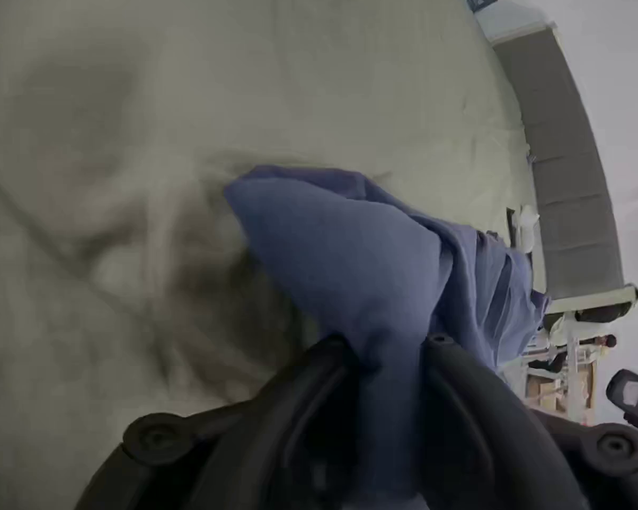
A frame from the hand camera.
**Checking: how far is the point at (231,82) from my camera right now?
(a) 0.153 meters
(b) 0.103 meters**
b

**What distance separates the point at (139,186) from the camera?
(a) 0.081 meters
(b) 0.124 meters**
a

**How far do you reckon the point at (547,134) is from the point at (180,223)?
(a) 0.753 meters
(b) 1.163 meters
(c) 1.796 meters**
b

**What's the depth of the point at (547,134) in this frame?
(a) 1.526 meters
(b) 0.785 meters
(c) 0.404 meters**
b

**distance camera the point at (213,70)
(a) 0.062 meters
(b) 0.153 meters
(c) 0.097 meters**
c

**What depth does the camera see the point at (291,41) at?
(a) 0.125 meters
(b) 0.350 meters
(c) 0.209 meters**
a

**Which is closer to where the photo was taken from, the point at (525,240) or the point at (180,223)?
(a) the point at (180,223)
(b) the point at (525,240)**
a

